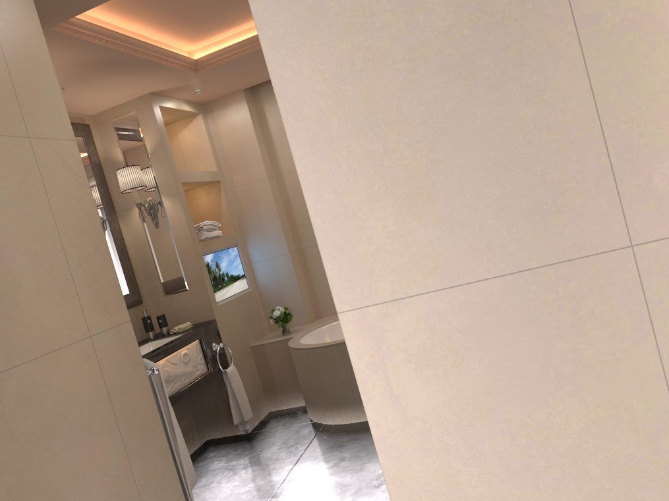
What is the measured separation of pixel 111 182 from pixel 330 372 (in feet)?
6.83

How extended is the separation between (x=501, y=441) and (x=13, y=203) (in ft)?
4.77

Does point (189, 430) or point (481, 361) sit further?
point (189, 430)

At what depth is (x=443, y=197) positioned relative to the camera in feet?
2.81

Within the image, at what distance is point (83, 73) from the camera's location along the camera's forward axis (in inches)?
131

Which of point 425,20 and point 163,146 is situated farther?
point 163,146

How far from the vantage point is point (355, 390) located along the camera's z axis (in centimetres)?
375

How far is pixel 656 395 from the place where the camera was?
812mm

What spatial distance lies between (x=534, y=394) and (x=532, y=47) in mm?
494

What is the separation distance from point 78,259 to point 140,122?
2505mm

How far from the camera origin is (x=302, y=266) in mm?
4874

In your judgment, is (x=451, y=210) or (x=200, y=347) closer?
(x=451, y=210)

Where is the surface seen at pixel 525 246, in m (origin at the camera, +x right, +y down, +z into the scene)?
(0.27, -0.01, 0.83)

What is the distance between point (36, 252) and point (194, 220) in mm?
3186

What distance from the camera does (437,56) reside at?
0.83m

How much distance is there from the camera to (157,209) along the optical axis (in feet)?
13.6

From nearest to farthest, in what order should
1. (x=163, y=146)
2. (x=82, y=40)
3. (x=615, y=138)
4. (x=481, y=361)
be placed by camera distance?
(x=615, y=138) < (x=481, y=361) < (x=82, y=40) < (x=163, y=146)

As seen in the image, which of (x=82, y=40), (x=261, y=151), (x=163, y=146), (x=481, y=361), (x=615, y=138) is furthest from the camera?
(x=261, y=151)

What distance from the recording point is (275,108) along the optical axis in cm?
476

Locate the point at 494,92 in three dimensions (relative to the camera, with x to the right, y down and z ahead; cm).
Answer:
(22, -22, 82)

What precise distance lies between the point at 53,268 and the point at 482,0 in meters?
1.45

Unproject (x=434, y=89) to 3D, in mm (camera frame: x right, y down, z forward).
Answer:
(143, -231, 841)

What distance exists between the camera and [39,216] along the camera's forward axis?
1731mm
